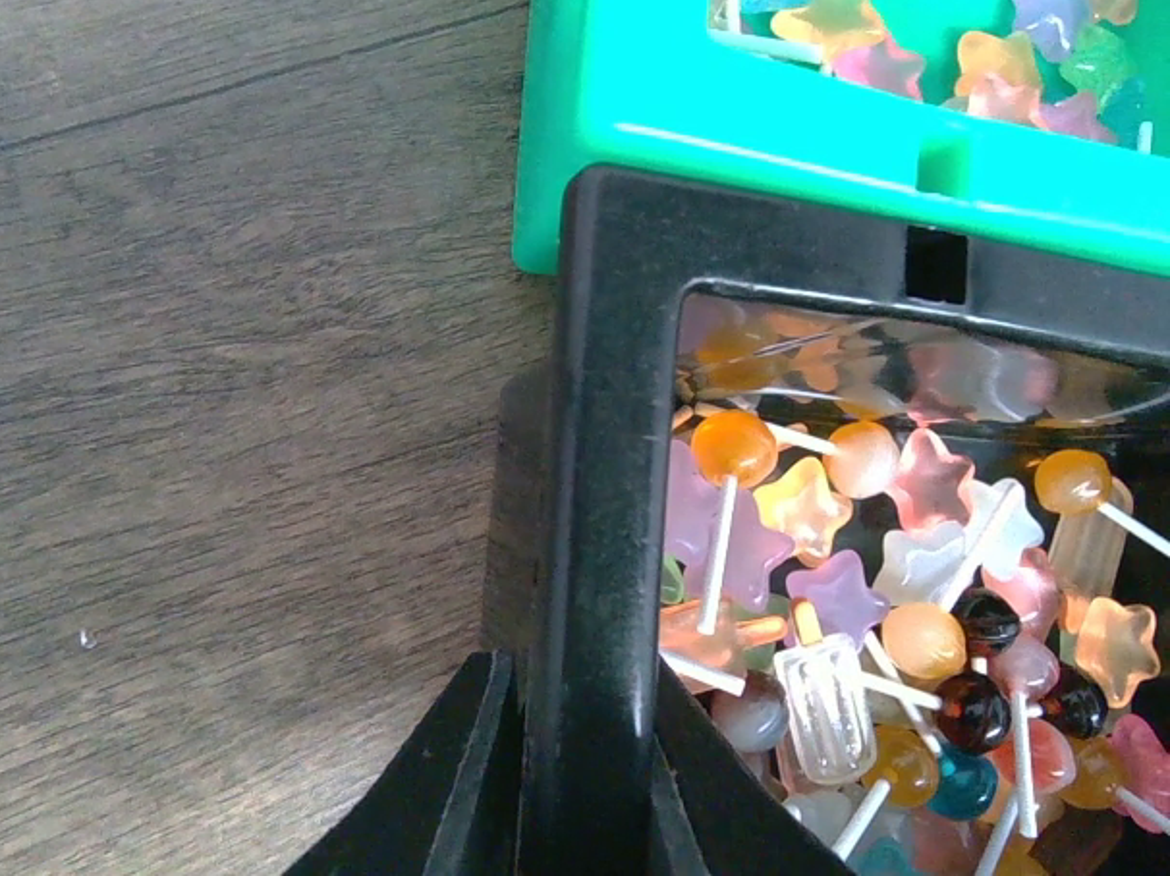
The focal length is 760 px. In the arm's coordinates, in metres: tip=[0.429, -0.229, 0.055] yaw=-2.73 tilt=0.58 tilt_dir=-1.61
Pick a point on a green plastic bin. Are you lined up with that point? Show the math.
Green plastic bin: pixel (632, 83)
Spot straight below the gripper: (499, 630)
Error right in the image ≈ -0.002 m
Error up in the image ≈ 0.064 m
Image right, in the arm's axes = (cos(yaw), sin(yaw)) = (cos(-2.73), sin(-2.73)) = (-0.916, -0.400)
Image up, in the arm's axes = (-sin(yaw), cos(yaw)) = (0.400, -0.916)
Move = error right × image right + error up × image up = -0.002 × (-0.916, -0.400) + 0.064 × (0.400, -0.916) = (0.027, -0.058) m
Goal = tip + move = (0.429, -0.229) + (0.027, -0.058) = (0.456, -0.287) m
Length of the move = √(0.027² + (-0.058)²) = 0.064 m
Lined up (within 0.02 m)? 0.064 ≥ 0.02, so no
